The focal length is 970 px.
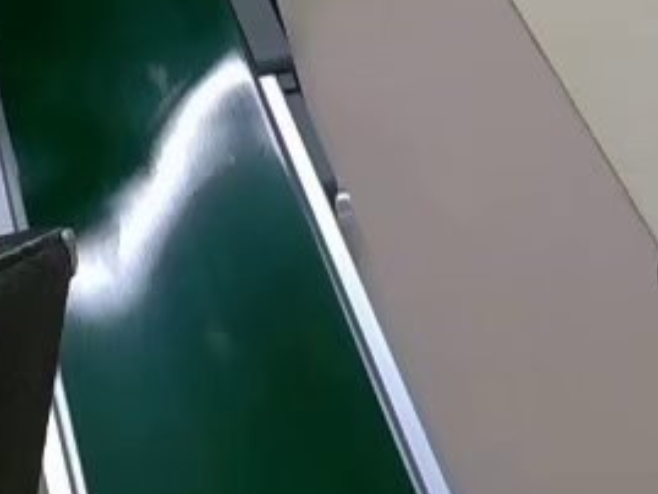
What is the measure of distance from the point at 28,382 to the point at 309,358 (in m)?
0.180

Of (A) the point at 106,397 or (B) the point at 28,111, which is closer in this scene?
(A) the point at 106,397

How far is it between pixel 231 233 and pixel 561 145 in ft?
0.536

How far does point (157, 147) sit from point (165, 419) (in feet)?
0.295

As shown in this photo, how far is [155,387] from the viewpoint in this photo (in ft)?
0.823

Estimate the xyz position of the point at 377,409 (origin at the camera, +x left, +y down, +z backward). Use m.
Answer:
(-0.013, 0.043, -0.257)

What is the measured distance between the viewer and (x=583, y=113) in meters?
0.395

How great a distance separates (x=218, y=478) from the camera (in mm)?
240

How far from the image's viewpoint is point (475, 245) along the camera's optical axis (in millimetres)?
356

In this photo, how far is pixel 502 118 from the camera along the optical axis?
0.391 meters

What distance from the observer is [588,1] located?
16.90 inches

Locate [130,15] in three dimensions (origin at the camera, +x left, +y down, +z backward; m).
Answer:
(0.068, -0.079, -0.327)

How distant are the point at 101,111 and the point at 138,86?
1.6 cm

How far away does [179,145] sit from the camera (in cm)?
29.8

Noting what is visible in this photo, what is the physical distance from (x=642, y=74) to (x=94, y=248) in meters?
0.254

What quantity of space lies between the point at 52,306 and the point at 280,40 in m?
0.250

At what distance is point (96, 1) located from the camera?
0.328 meters

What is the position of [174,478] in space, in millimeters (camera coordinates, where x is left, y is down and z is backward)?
(38, 56, -238)

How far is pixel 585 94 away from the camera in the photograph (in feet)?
1.317
